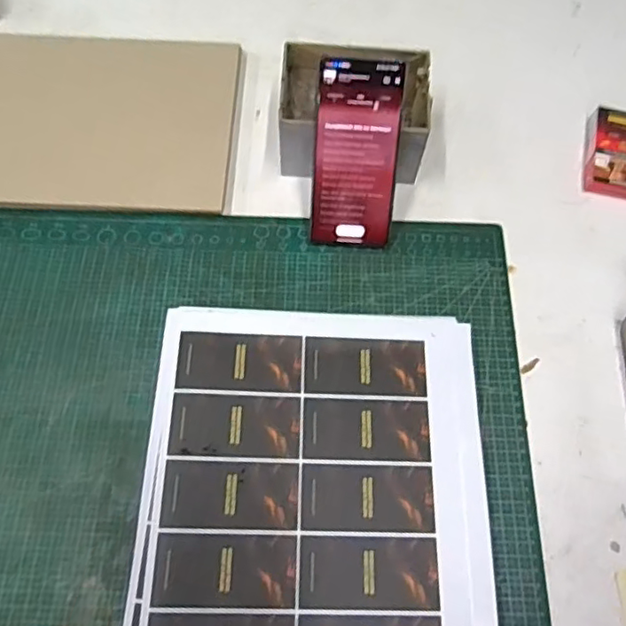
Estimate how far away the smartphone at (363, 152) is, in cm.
51.6
